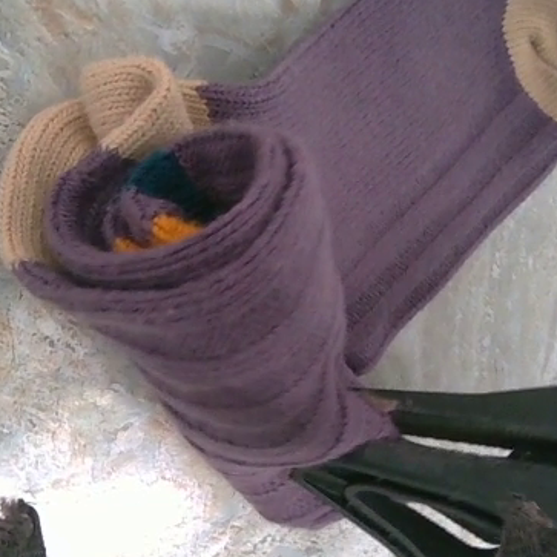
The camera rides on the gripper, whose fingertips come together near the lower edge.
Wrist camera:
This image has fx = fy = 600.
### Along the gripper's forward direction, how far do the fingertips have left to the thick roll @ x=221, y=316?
0.016 m.

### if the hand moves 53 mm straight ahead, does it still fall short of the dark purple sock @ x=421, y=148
Yes.

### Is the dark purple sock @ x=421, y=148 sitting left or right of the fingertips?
Right.

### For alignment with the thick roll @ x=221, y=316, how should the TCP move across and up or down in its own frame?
Left 0.008 m / up 0.032 m.

